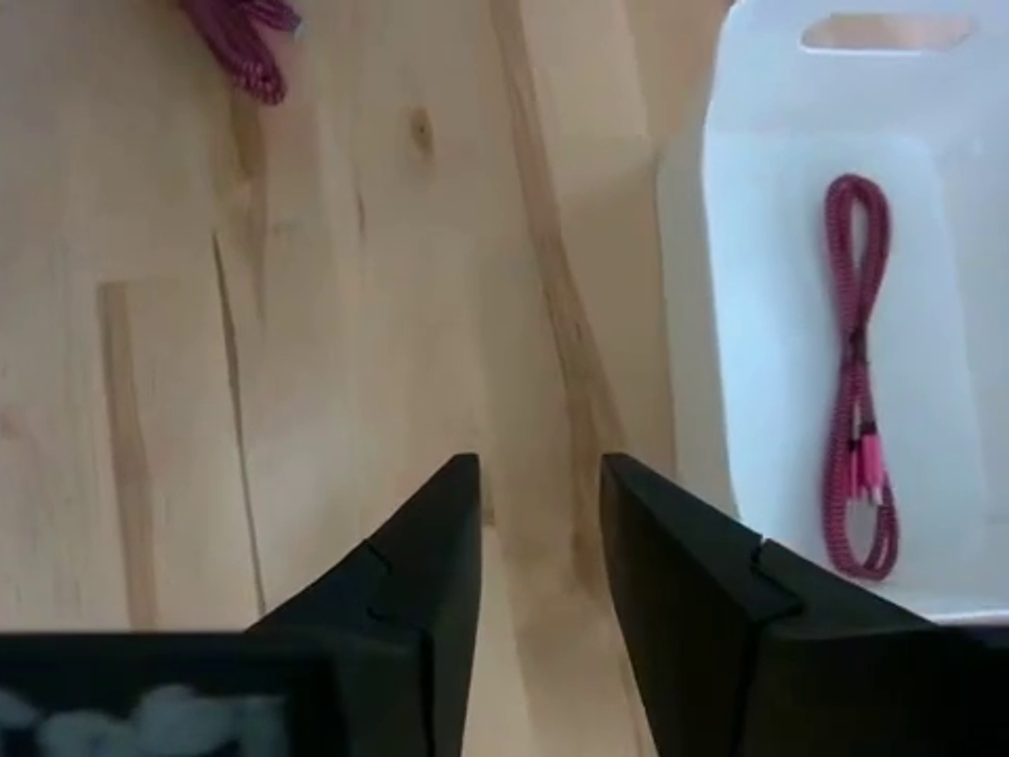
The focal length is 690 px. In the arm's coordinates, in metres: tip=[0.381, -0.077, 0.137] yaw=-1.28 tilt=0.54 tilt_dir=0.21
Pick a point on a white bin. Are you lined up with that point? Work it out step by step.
White bin: pixel (705, 232)
Spot straight below the gripper: (498, 499)
Gap right in the picture ~ 0.062 m
Gap up in the picture ~ 0.083 m
Picture right, in the arm's axes = (cos(yaw), sin(yaw)) = (cos(-1.28), sin(-1.28)) = (0.287, -0.958)
Picture up, in the arm's axes = (-sin(yaw), cos(yaw)) = (0.958, 0.287)
Move = gap right * picture right + gap up * picture up = 0.062 * (0.287, -0.958) + 0.083 * (0.958, 0.287) = (0.097, -0.036) m
Goal = tip + move = (0.381, -0.077) + (0.097, -0.036) = (0.478, -0.113) m
Length of the move = sqrt(0.097**2 + (-0.036)**2) = 0.103 m
Lined up (within 0.02 m)? 0.103 >= 0.02, so no
